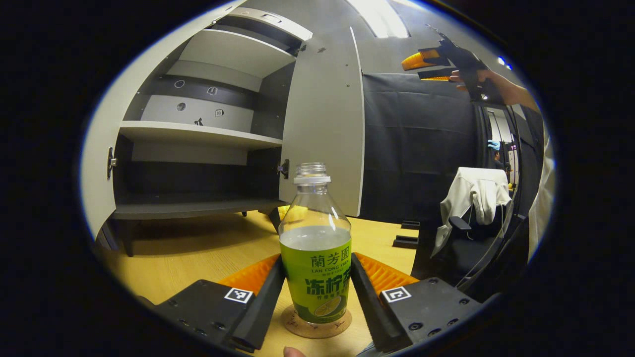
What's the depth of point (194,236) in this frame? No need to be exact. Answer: Point (194,236) sits about 36 centimeters away.
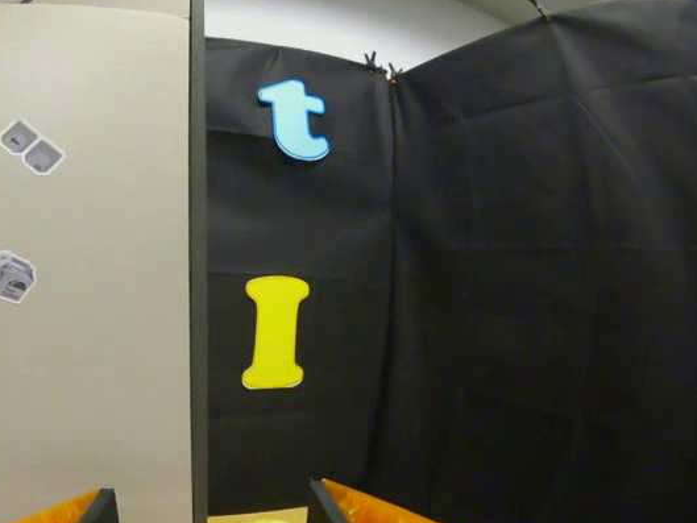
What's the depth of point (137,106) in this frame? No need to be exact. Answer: Point (137,106) sits about 35 centimeters away.
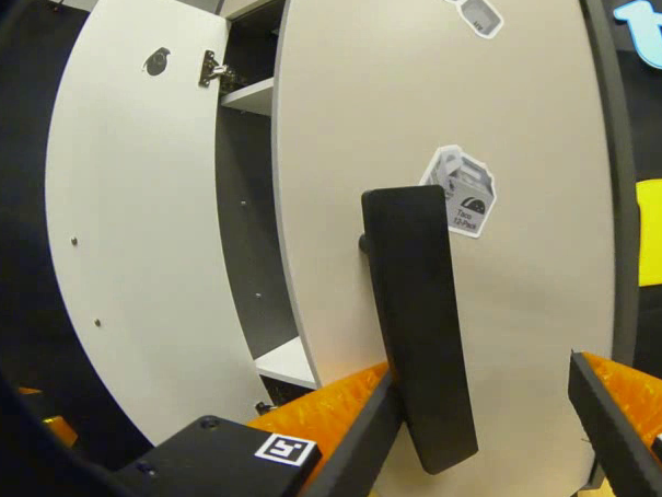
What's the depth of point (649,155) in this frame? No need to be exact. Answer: Point (649,155) sits about 55 centimeters away.
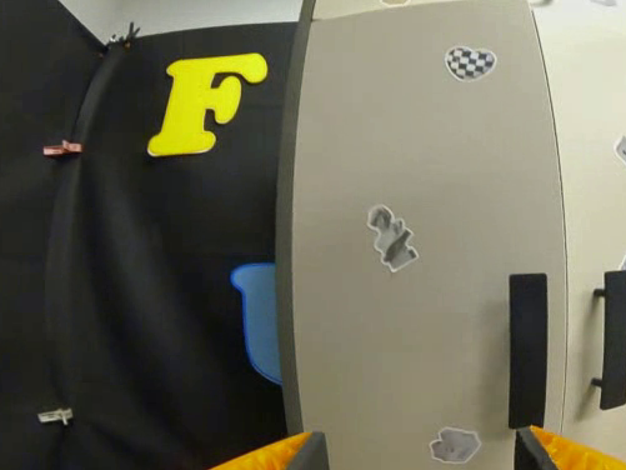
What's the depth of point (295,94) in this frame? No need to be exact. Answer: Point (295,94) sits about 42 centimeters away.
